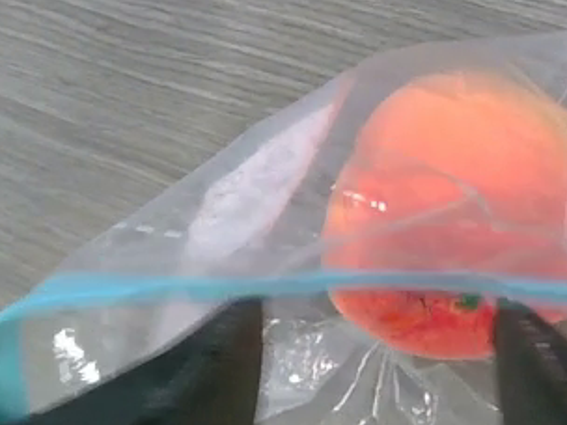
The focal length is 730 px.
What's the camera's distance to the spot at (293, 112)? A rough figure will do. Approx. 27 centimeters
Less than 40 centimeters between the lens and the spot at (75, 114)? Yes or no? Yes
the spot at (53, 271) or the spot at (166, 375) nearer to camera The spot at (166, 375)
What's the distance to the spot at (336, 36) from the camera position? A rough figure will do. Approx. 27 centimeters
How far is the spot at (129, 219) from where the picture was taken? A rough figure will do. Approx. 29 centimeters
